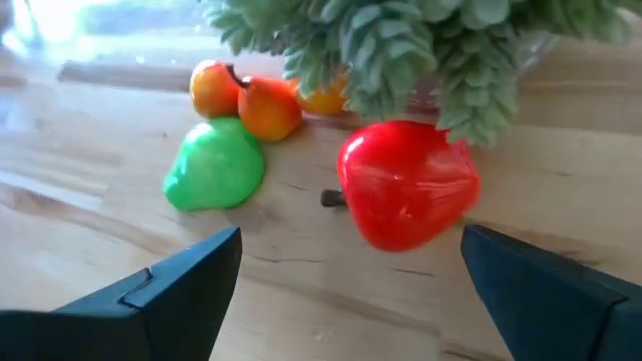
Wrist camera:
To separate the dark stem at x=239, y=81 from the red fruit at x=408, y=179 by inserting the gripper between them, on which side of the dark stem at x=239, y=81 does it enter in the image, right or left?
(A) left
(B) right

(B) right

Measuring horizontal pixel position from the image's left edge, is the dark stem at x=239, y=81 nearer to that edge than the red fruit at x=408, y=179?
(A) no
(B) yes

(B) yes

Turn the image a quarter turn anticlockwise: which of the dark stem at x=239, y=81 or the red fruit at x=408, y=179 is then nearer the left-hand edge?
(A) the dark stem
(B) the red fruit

(A) the dark stem

